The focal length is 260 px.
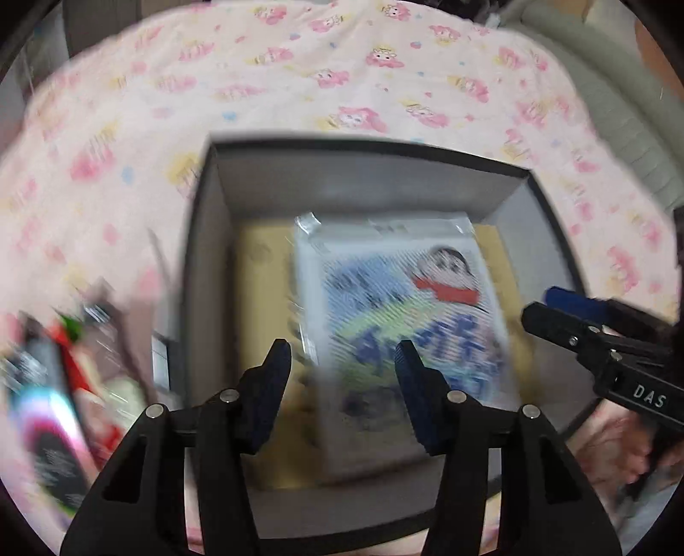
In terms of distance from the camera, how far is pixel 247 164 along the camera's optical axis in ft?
0.44

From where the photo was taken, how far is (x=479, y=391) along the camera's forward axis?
153mm

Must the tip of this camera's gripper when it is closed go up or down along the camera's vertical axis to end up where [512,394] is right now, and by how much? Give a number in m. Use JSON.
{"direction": "down", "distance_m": 0.057}

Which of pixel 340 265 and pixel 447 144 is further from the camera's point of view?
pixel 447 144

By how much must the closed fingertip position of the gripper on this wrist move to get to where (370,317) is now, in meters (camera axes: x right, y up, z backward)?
(0.019, 0.011, -0.028)

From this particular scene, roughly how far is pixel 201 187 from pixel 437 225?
0.18m

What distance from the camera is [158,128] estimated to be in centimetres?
20.5

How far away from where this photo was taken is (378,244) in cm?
18.7

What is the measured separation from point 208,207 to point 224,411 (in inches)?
3.83

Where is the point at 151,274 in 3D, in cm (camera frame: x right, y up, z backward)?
(-15.1, 0.3, -17.1)

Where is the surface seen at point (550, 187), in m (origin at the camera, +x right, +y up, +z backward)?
(0.338, 0.146, -0.301)

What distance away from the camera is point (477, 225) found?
0.23 m

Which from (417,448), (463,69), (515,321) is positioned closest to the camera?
(417,448)

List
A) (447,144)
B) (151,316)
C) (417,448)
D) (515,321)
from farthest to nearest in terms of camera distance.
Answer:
1. (447,144)
2. (515,321)
3. (151,316)
4. (417,448)

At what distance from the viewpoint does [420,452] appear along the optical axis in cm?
13.7

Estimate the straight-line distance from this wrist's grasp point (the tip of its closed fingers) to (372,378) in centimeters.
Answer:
3.6

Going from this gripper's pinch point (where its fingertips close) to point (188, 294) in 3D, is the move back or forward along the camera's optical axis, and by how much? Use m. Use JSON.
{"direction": "back", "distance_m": 0.036}

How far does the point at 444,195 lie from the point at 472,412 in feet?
0.57

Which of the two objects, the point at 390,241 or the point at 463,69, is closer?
the point at 390,241

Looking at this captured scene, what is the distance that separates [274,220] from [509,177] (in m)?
0.20

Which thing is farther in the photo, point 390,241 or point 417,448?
point 390,241

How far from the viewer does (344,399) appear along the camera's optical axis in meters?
0.14

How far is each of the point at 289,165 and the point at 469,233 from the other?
6.33 inches

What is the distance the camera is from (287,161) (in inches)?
5.50

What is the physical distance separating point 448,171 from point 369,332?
0.415ft

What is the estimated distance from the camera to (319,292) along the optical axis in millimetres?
159

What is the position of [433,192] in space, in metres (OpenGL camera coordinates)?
(0.073, 0.068, -0.188)
